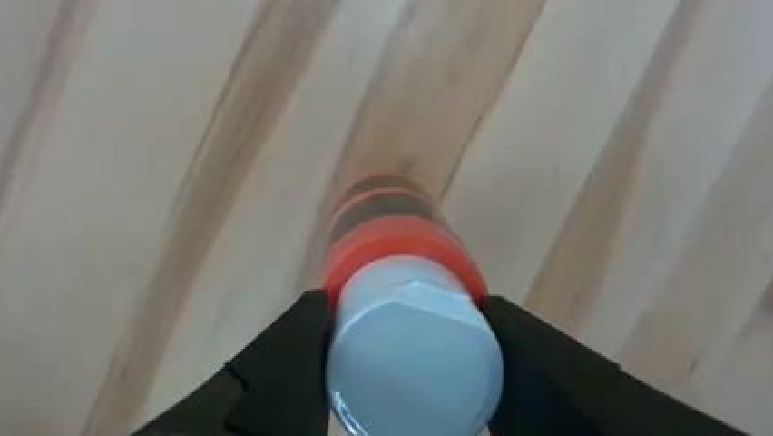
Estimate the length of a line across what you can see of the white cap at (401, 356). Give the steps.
Physical span ~ 2.5 cm
Edge pixels: (329, 356), (501, 356)
Apparent span = 501 - 329 = 172 px
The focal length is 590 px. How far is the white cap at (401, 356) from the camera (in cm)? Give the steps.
Depth = focal length * physical span / apparent span = 590 * 2.5 / 172 = 8.6 cm
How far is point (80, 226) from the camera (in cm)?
19.8
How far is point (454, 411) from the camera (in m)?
0.088
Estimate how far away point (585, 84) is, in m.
0.204
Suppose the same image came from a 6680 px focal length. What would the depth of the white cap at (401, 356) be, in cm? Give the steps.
Depth = focal length * physical span / apparent span = 6680 * 2.5 / 172 = 97.1 cm
